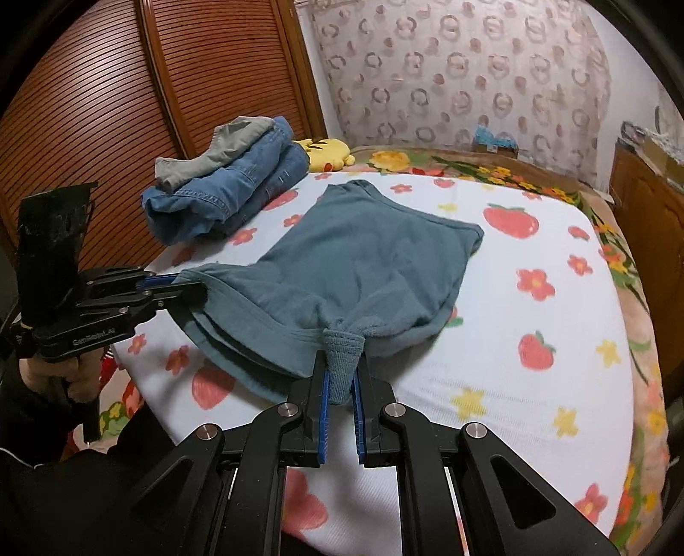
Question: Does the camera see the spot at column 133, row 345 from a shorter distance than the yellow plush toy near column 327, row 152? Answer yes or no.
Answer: yes

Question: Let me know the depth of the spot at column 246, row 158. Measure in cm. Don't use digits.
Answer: thirty-eight centimetres

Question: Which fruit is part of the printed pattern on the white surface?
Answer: Strawberries

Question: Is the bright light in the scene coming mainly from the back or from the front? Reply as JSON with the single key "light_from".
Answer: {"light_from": "back"}

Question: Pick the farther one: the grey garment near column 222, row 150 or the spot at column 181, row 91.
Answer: the spot at column 181, row 91

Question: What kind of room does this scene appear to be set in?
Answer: A bedroom

